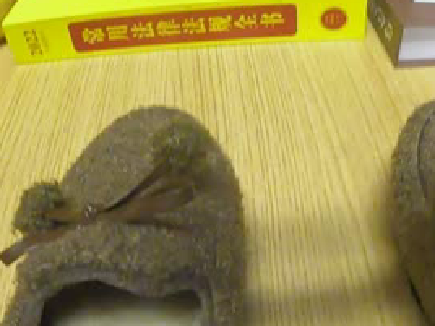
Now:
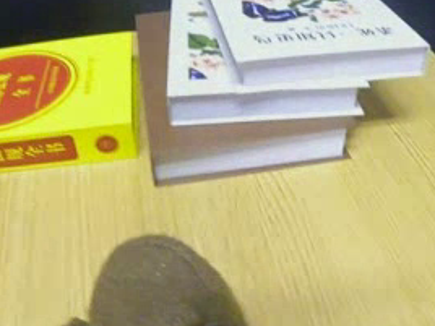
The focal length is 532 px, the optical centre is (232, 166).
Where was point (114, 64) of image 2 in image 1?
out of view
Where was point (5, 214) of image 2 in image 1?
[214, 92]
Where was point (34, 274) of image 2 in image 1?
[271, 156]
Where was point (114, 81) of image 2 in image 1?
out of view
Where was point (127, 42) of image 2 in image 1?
out of view
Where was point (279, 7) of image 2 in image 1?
out of view
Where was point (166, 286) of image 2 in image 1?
out of view
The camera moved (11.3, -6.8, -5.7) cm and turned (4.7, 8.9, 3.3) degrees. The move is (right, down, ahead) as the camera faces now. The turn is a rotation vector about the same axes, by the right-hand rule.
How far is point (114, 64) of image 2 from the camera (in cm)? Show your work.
In image 1: out of view, so can't triangulate
Estimated depth ≈ 49.9 cm
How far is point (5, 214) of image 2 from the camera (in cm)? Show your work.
In image 1: (214, 92)
Lens distortion: too large to triangulate
Estimated depth ≈ 39.3 cm
